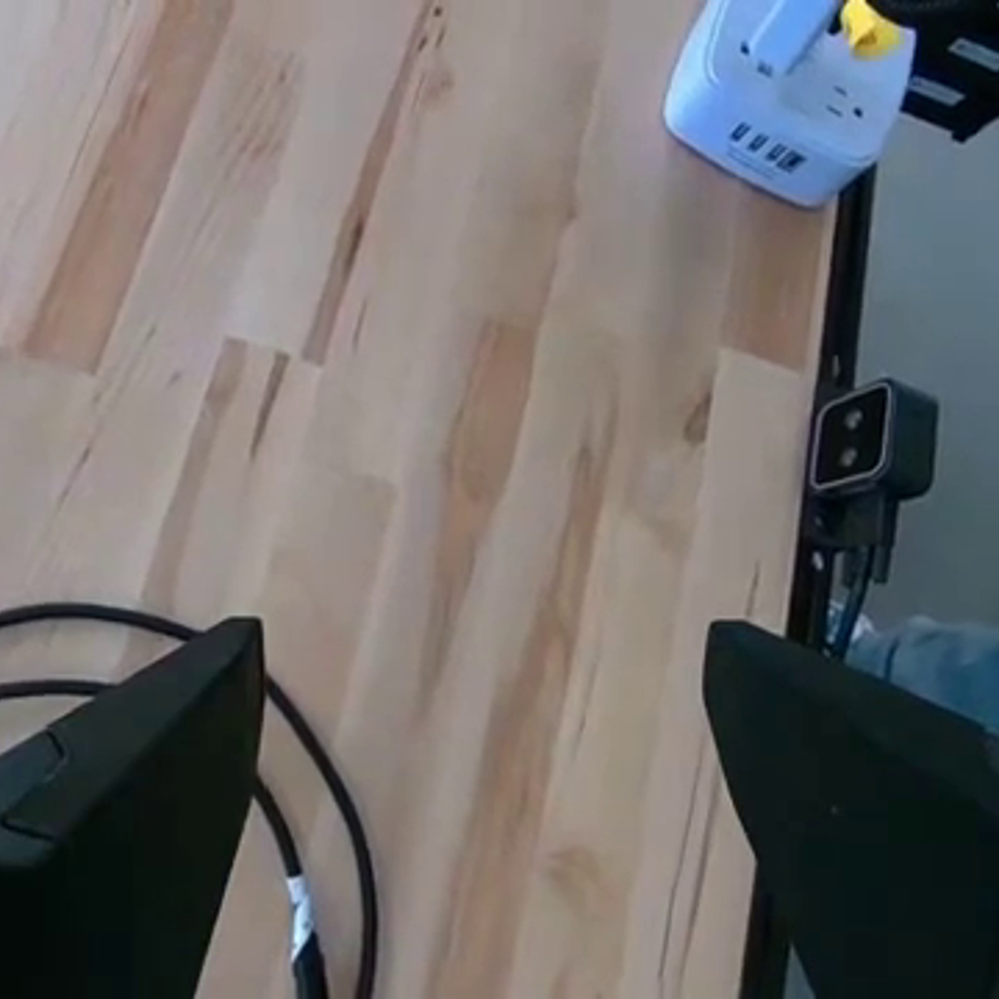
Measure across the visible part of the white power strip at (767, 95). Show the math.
Physical size ≈ 10.6 cm
Edges: (676, 73), (891, 127)
Size in pixels = √((891 − 676)² + (127 − 73)²) = 222 px
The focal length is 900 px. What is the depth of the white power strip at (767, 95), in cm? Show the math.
Depth = focal length × physical size ÷ size in pixels = 900 × 10.6 ÷ 222 = 43.0 cm
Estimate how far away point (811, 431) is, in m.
0.428
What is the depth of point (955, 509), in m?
1.393
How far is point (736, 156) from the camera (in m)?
0.437
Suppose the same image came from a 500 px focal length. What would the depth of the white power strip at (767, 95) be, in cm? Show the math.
Depth = focal length × physical size ÷ size in pixels = 500 × 10.6 ÷ 222 = 23.9 cm
